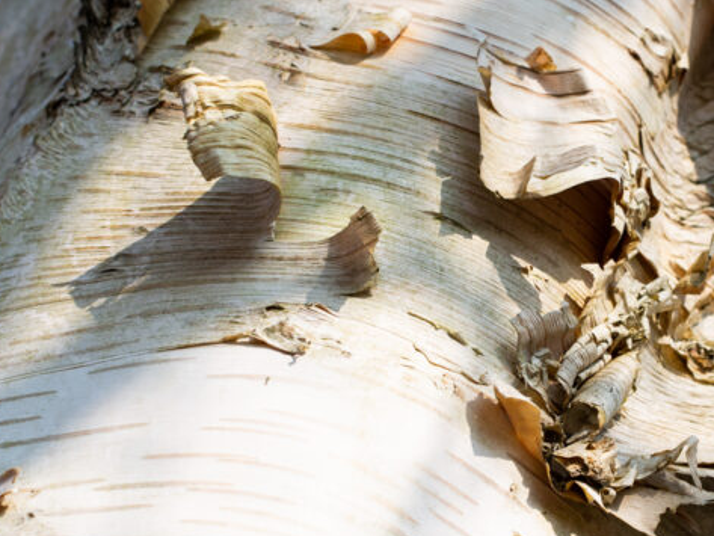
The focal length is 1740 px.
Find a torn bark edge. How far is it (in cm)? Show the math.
Location: (233, 132)
Opposite edges: (189, 67), (280, 206)
Size in pixels = √((280 - 189)² + (206 - 67)²) = 166 px
Actual size ≈ 3.7 cm
Depth = focal length · actual size / size in pixels = 1740 · 3.7 / 166 = 38.8 cm
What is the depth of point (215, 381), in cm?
35.8
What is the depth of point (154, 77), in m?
0.422
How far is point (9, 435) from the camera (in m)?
0.359
